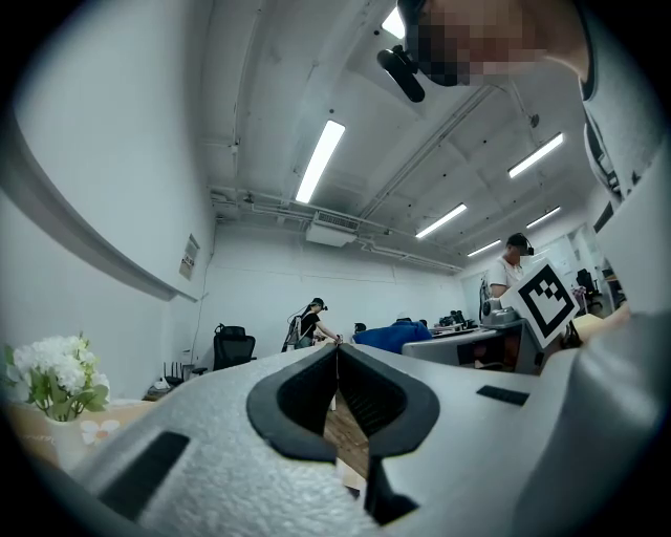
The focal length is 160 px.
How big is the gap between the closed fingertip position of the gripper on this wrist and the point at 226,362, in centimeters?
199.5

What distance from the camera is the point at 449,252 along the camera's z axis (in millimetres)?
4940

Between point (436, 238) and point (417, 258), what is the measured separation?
1196mm

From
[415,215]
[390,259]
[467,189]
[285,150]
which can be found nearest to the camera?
[285,150]

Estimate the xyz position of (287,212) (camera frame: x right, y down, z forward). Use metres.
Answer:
(-0.815, -0.896, 2.539)

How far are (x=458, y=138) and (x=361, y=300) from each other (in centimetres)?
329.0

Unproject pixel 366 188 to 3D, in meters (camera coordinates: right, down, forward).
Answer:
(0.516, -1.300, 2.482)

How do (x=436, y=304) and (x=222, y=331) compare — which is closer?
(x=222, y=331)

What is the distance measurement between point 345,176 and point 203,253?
2460mm

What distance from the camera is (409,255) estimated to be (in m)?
3.62

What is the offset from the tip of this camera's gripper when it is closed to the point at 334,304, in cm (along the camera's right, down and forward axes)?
(-2.4, 69.2, 278.7)

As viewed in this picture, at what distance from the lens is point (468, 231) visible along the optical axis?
3853 mm

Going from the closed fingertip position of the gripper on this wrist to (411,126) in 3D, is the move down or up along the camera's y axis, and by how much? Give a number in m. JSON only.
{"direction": "up", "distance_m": 1.792}

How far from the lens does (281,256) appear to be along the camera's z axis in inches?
107.86

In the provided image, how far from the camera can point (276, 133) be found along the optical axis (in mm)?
1452

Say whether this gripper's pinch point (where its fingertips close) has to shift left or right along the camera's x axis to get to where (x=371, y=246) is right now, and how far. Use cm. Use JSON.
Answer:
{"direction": "right", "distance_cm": 74.4}

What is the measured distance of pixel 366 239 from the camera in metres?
3.11

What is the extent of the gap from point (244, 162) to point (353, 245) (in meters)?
2.62

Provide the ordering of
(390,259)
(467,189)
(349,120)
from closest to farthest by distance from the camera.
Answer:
(349,120) → (467,189) → (390,259)

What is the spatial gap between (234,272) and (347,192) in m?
2.32

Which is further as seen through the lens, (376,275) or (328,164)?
(376,275)

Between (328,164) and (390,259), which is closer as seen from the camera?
(328,164)

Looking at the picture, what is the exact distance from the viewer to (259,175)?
1.95 metres

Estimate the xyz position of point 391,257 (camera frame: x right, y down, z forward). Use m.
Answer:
(1.451, -0.197, 3.965)

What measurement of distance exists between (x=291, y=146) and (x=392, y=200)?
2110 mm

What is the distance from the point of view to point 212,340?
1.82 m

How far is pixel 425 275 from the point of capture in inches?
173.57
